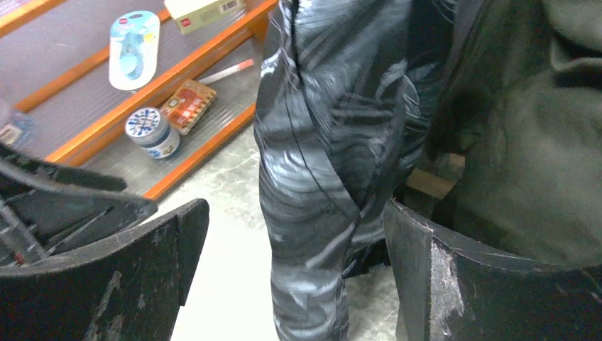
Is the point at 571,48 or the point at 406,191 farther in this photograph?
the point at 406,191

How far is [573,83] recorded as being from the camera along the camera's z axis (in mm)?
162

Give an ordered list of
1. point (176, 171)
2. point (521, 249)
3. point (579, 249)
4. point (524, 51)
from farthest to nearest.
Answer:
point (176, 171) → point (524, 51) → point (521, 249) → point (579, 249)

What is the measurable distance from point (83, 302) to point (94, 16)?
59.9 cm

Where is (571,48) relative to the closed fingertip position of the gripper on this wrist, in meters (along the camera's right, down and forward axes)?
(0.138, -0.079, 0.003)

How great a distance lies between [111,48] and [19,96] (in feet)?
0.477

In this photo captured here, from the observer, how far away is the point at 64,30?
490mm

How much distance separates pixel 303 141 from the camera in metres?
0.140

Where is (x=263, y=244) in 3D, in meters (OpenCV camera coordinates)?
(-0.069, 0.118, 0.486)

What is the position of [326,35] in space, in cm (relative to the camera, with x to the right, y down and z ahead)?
(0.8, -5.3, 12.1)

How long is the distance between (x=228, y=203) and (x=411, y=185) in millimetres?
306

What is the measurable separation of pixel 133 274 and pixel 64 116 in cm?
47.5

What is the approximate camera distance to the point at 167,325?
10.7 cm

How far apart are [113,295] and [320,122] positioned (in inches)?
3.80

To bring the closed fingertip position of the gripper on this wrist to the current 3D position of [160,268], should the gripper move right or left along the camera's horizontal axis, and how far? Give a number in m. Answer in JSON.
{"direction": "left", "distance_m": 0.043}

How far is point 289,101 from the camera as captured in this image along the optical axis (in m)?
0.133

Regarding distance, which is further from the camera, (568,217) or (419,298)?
(568,217)

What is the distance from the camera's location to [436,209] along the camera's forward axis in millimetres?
474

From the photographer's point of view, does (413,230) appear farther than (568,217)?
No

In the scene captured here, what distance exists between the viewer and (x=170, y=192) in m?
0.541

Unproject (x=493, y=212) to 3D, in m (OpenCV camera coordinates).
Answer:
(0.137, 0.032, 0.225)

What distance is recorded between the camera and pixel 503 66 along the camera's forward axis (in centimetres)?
28.6

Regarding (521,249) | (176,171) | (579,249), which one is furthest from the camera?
(176,171)

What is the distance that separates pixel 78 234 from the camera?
21.1cm

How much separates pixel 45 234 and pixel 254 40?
56.6 centimetres

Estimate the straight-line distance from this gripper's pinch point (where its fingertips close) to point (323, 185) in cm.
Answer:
1.7

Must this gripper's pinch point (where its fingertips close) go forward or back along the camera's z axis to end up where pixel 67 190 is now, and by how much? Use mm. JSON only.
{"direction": "forward", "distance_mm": 54}
